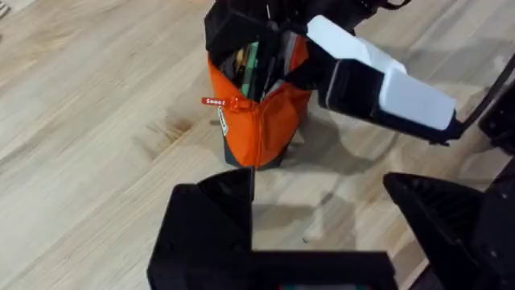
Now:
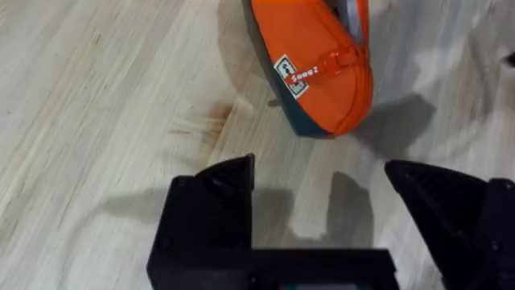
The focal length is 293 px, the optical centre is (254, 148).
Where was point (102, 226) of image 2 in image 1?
[81, 167]
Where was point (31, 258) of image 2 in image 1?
[38, 168]
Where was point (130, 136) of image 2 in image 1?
[122, 120]
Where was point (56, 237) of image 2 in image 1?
[55, 162]
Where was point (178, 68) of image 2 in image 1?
[171, 87]
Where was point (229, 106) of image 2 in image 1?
[191, 124]
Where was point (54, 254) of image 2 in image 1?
[50, 171]
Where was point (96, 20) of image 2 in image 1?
[136, 40]
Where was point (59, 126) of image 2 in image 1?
[86, 99]
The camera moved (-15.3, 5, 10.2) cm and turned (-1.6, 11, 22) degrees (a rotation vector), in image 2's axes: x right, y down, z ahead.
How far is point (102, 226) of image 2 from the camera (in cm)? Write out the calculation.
Same point in image 1: (81, 167)
Lens distortion: small
Corrected for the turn = (81, 167) rotated by (1.6, -11, -22) degrees = (19, 245)
Disparity in x = 19 − 102 = -83 px
Pixels from centre = 19 − 254 = -235 px
Depth = (focal length × move right − pixels from centre × move ahead) ÷ disparity = (293 × (-15.3) − (-235) × 10.2) ÷ (-83) = (-4482.9 − (-2397)) ÷ (-83) = -2085.9 ÷ (-83) = 25.1 cm
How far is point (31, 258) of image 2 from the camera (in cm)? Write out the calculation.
Same point in image 1: (38, 168)
Lens distortion: small
Corrected for the turn = (38, 168) rotated by (1.6, -11, -22) degrees = (-34, 268)
Disparity in x = -34 − 31 = -65 px
Pixels from centre = -34 − 254 = -288 px
Depth = (focal length × move right − pixels from centre × move ahead) ÷ disparity = (293 × (-15.3) − (-288) × 10.2) ÷ (-65) = (-4482.9 − (-2937.6)) ÷ (-65) = -1545.3 ÷ (-65) = 23.8 cm
